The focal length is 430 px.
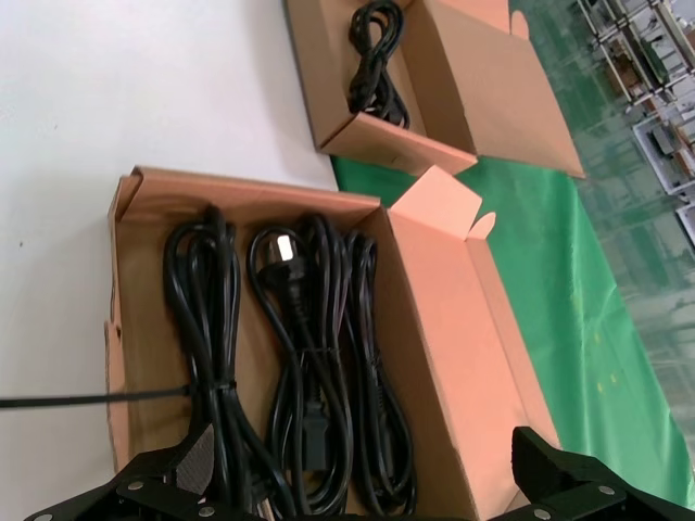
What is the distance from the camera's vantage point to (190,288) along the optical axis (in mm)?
235

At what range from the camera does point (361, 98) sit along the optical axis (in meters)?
0.38

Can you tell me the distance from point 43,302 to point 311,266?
147 mm

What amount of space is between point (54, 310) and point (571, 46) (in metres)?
4.80

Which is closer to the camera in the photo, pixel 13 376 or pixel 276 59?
pixel 13 376

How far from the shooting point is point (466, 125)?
45.8cm

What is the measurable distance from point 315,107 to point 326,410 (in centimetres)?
25.5

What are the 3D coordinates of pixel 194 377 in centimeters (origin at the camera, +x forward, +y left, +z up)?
(22.6, 8.2, -6.1)

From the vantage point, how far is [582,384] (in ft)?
1.67

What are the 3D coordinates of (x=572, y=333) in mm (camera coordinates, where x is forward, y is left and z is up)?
(544, -287, -92)

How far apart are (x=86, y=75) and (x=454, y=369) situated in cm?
32.0

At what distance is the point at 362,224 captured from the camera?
0.34m

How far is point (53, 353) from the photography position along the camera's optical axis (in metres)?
0.20

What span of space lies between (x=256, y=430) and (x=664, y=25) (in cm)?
537.5

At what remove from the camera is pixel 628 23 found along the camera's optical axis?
4.20 meters

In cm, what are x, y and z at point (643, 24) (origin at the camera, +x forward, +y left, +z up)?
(414.0, -289.0, 234.4)

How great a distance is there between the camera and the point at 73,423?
7.82 inches

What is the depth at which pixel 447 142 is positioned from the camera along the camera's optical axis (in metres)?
0.47

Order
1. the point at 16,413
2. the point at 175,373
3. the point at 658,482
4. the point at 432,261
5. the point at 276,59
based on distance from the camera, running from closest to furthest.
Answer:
the point at 16,413, the point at 175,373, the point at 432,261, the point at 276,59, the point at 658,482

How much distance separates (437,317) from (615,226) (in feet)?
10.47

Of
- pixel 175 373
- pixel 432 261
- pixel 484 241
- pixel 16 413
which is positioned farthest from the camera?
pixel 484 241

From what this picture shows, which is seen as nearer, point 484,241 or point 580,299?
point 484,241

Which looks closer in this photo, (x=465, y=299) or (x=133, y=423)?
(x=133, y=423)
